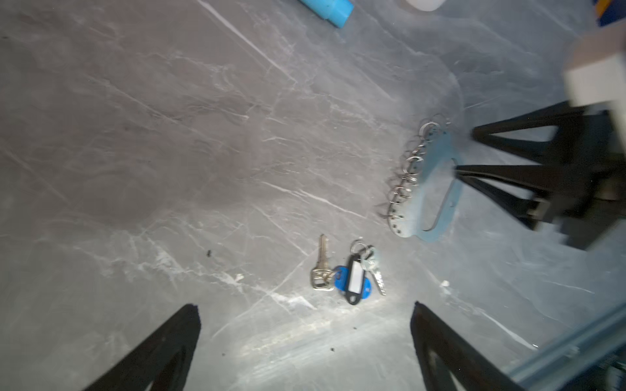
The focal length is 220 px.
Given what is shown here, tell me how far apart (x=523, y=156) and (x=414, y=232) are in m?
0.129

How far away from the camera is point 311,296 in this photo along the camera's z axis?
0.761 ft

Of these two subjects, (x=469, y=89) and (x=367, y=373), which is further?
(x=469, y=89)

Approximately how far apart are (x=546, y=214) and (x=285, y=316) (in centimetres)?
24.1

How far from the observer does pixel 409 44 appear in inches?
11.68

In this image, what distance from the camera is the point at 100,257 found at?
0.190 meters

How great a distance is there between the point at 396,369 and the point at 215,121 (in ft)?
1.059

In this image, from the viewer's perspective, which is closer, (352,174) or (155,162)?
(155,162)

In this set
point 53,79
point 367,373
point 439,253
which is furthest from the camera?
point 439,253

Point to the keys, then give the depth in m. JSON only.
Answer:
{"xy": [354, 276], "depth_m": 0.243}

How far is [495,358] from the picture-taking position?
0.285m

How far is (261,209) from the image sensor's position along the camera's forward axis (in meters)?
0.227

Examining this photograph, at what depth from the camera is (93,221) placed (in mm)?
191

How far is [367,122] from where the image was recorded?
0.883 ft

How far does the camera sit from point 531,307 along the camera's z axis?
1.010 feet

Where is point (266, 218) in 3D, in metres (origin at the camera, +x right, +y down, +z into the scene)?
(-0.040, 0.026, 0.228)

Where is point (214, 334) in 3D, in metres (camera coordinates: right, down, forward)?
(-0.085, 0.125, 0.206)

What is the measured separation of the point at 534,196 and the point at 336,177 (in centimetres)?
17.1
